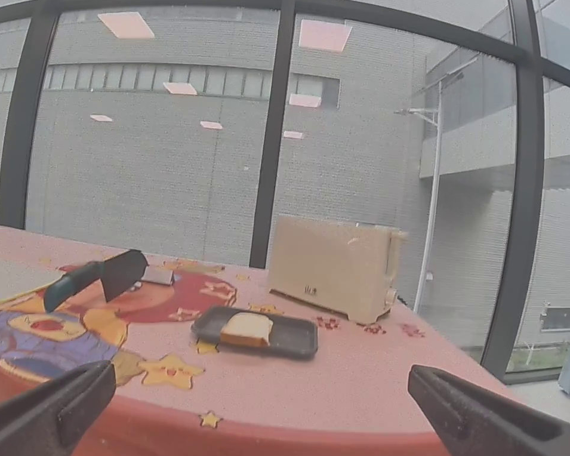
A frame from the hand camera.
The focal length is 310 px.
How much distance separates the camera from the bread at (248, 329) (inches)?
14.5 inches
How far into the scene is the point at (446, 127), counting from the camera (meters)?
1.558 meters
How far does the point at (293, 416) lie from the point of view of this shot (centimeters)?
25.1 centimeters
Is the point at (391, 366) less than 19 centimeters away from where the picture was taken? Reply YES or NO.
NO
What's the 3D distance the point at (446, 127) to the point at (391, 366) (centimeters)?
157.9 centimeters
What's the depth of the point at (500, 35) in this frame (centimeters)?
151.2 centimeters
